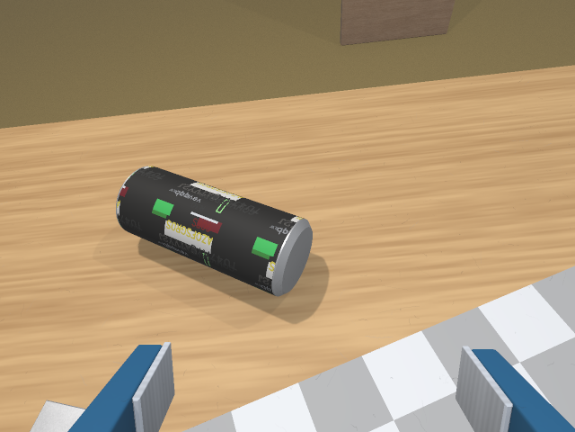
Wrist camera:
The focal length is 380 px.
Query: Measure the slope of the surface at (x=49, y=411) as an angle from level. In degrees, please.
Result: 0
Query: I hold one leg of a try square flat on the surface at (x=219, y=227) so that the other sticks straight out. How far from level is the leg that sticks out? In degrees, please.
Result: 65
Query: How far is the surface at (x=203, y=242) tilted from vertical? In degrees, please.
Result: 36
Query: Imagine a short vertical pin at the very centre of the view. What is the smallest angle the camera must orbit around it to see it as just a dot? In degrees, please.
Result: 39
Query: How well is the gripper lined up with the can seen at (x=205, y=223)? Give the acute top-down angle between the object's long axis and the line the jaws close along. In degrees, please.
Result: 26
